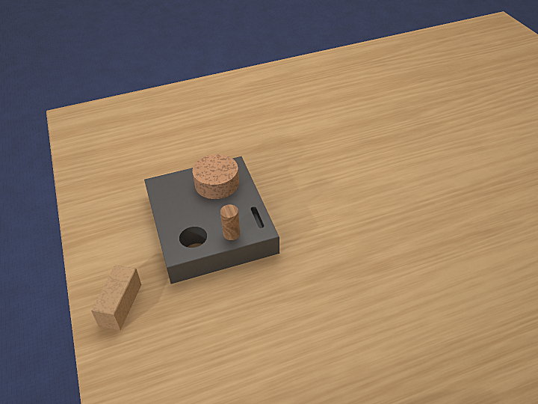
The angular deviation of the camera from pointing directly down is 45°.
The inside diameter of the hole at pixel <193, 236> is 2.8 centimetres.
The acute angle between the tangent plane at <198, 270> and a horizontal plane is 90°.
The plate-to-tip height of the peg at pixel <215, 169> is 2.1 centimetres.
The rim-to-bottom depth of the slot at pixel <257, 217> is 1.0 centimetres.
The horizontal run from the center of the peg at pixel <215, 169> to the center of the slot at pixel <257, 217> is 6.8 centimetres.
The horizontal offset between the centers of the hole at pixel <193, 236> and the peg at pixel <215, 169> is 7.8 centimetres.
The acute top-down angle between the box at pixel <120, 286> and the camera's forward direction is 14°.
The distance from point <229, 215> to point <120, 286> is 11.9 centimetres.
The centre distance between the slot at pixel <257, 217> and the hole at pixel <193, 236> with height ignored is 6.8 centimetres.
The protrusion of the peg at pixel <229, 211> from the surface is 3.3 centimetres.
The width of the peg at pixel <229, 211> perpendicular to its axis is 1.7 centimetres.
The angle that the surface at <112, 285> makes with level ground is 0°.
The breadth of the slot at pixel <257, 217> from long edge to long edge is 0.6 centimetres.
